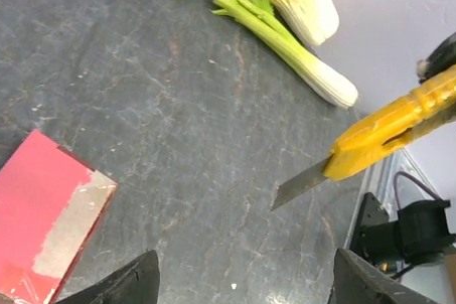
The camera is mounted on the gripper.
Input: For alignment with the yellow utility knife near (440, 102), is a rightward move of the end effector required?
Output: Yep
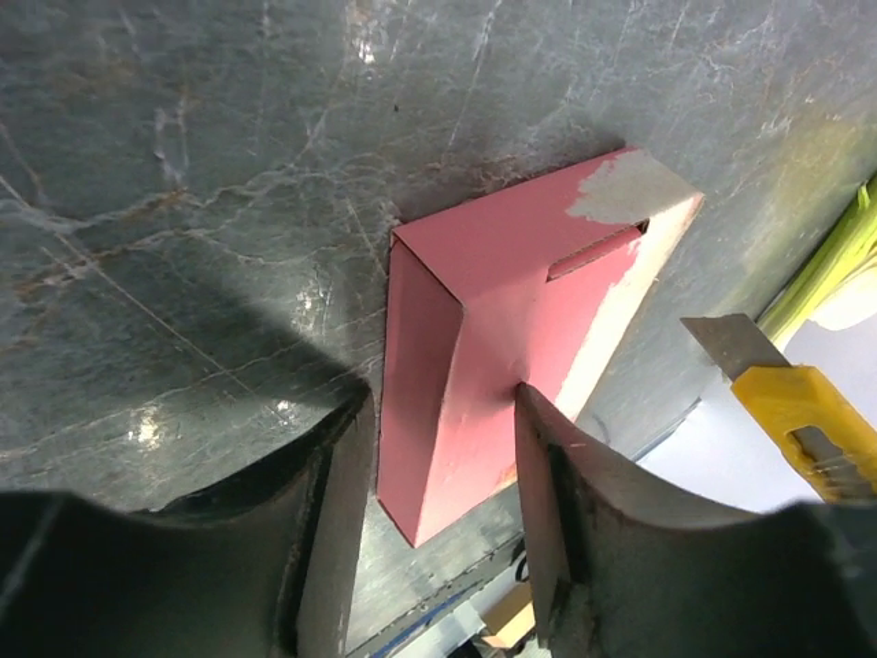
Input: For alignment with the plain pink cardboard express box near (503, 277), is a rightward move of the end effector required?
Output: Yep
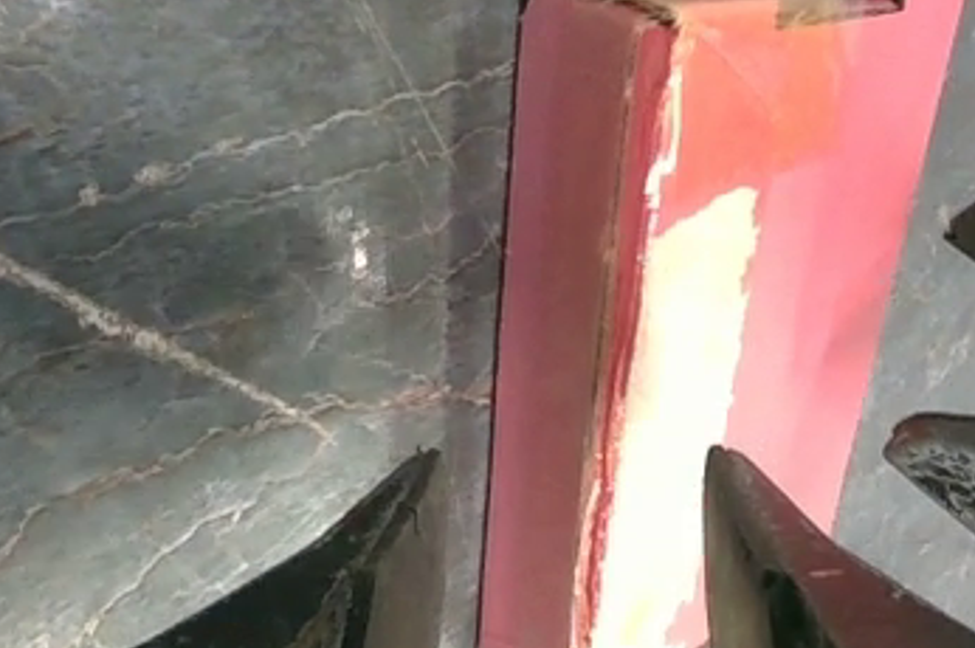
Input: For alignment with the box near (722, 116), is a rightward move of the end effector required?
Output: Yep
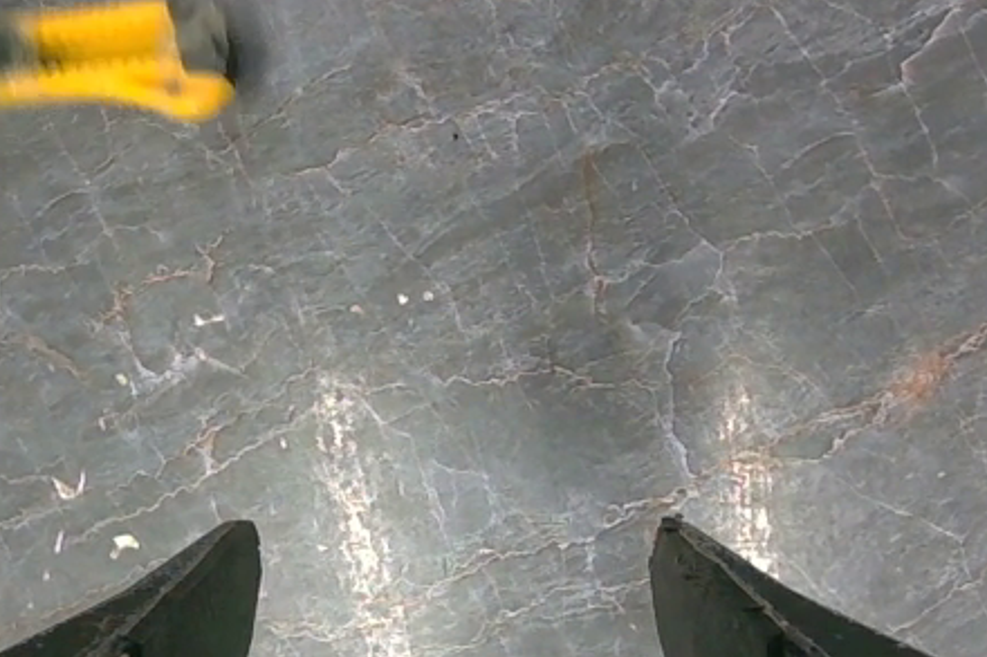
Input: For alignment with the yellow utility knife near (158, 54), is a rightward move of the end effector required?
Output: Nope
